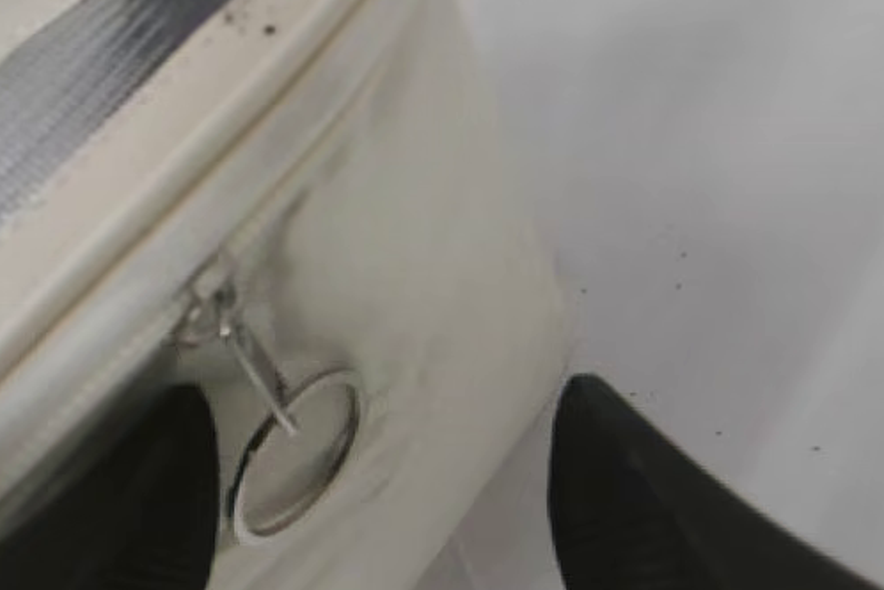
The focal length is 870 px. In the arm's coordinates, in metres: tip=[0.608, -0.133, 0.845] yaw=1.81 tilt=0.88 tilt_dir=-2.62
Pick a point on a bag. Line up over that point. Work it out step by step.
Bag: pixel (162, 148)
Going straight down, the gripper lands at: (509, 534)
Offset right in the picture ≈ -0.012 m
Offset up in the picture ≈ 0.027 m
Picture right, in the arm's axes = (cos(yaw), sin(yaw)) = (cos(1.81), sin(1.81)) = (-0.237, 0.972)
Picture up, in the arm's axes = (-sin(yaw), cos(yaw)) = (-0.972, -0.237)
Move = offset right × picture right + offset up × picture up = -0.012 × (-0.237, 0.972) + 0.027 × (-0.972, -0.237) = (-0.023, -0.018) m
Target = tip + move = (0.608, -0.133) + (-0.023, -0.018) = (0.585, -0.151) m
Length of the move = √((-0.023)² + (-0.018)²) = 0.029 m
Lined up before moving (within 0.02 m)? 0.029 ≥ 0.02, so no
